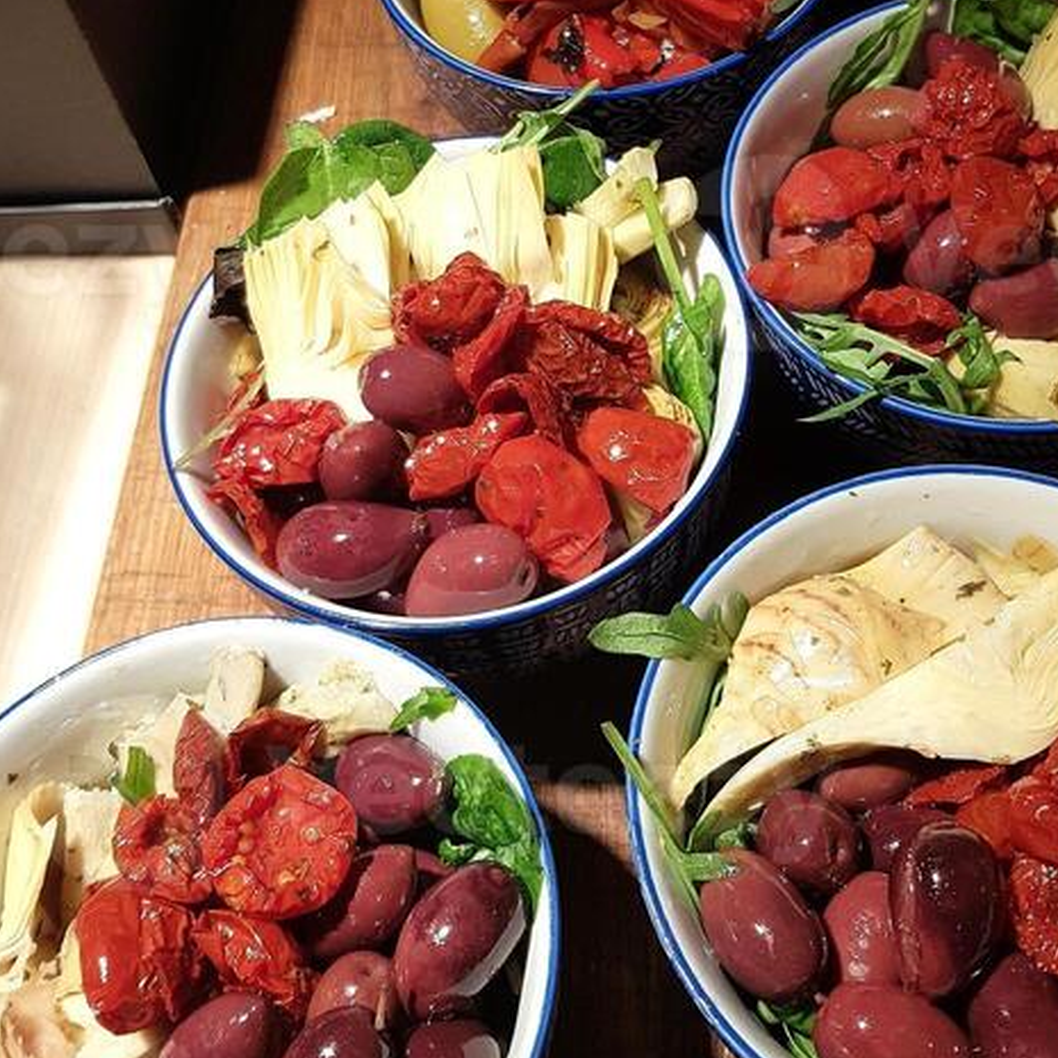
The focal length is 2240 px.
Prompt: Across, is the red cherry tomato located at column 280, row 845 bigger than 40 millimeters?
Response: No.

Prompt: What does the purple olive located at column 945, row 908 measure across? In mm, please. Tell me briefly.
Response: Maybe 19 millimeters.

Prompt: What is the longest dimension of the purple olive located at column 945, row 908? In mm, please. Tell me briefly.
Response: 30 millimeters or so.

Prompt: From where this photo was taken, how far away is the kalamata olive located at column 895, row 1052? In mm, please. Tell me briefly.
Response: Looks like 381 millimeters.

